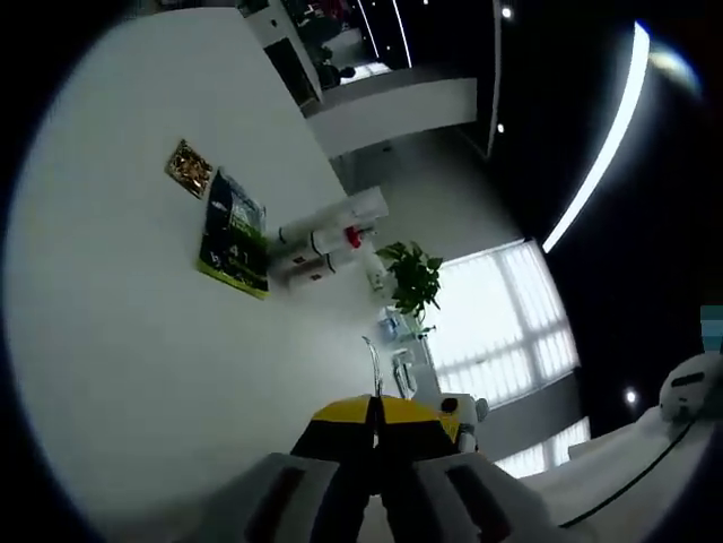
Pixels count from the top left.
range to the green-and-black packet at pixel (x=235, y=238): 0.26 m.
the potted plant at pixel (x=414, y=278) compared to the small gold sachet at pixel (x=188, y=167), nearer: The small gold sachet.
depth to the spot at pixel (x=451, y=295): 2.55 m.
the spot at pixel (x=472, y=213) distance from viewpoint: 2.71 m.
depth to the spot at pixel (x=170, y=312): 0.14 m.
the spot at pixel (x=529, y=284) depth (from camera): 2.36 m.
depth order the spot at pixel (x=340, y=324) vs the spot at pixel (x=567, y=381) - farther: The spot at pixel (x=567, y=381).
